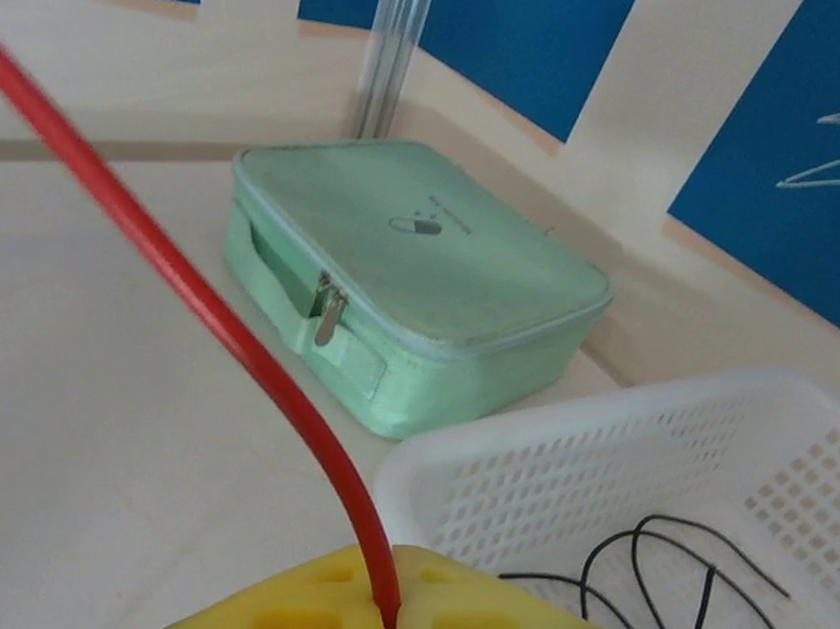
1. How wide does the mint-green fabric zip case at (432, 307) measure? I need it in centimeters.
Around 27.6 cm
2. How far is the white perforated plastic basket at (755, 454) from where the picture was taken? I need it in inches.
Around 16.1 in
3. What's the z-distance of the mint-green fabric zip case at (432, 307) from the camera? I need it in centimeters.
Around 36.5 cm
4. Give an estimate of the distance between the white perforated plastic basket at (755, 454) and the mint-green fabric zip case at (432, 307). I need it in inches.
Around 9.8 in
